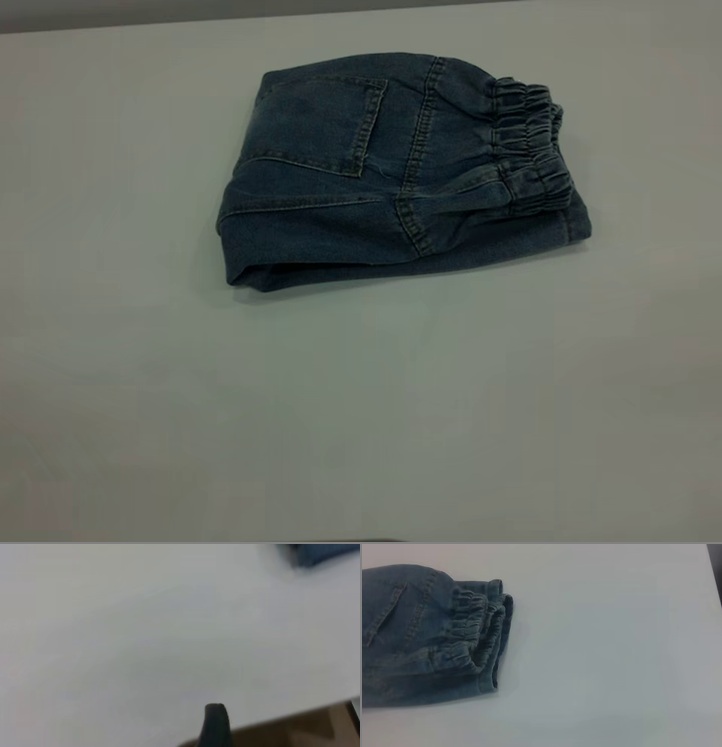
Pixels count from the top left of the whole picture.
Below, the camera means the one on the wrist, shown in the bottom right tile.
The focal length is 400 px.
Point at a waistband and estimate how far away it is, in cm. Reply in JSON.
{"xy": [480, 631], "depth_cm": 50.3}
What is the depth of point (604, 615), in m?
0.559
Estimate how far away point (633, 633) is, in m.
0.538
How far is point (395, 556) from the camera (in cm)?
65.8
